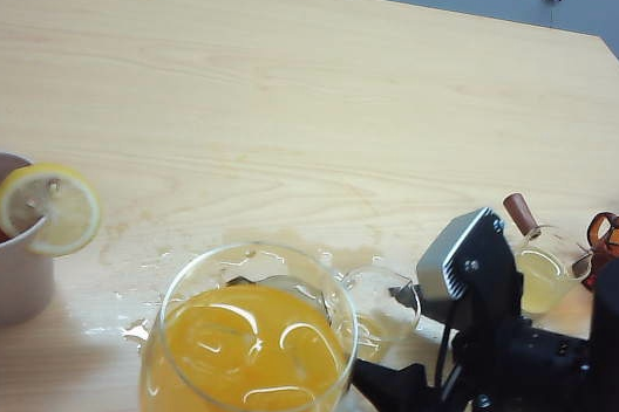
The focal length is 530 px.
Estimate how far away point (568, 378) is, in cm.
29.0
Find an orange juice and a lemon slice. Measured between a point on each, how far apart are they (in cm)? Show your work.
Orange juice: at (258, 356), depth ≈ 20.1 cm
Lemon slice: at (40, 191), depth ≈ 29.4 cm
Difference in the image plane ≈ 15.4 cm
Depth difference = 29.4 - 20.1 = 9.3 cm
Total distance = √(difference in the image plane² + depth difference²) = √(15.4² + 9.3²) = 18.0 cm
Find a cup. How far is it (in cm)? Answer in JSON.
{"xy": [11, 279], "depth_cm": 30.6}
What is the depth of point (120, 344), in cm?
35.9
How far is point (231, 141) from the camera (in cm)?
50.6
